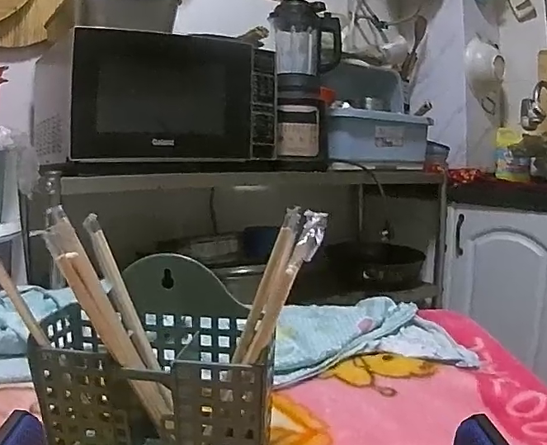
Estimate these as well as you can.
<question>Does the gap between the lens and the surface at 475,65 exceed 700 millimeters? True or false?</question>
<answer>True</answer>
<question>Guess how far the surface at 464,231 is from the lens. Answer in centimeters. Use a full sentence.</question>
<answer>The range from the camera to the surface at 464,231 is 151.0 centimeters.</answer>
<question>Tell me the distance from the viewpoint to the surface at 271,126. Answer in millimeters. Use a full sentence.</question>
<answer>In camera coordinates, the surface at 271,126 has a depth of 1138 millimeters.</answer>
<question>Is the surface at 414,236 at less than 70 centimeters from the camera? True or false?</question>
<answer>False</answer>
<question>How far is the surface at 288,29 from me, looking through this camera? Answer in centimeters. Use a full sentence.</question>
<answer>Relative to the camera, the surface at 288,29 sits at a depth of 120.1 centimeters.</answer>
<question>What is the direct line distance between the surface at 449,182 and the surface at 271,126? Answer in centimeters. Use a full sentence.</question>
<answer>The actual distance between the surface at 449,182 and the surface at 271,126 is close to 68.3 centimeters.</answer>
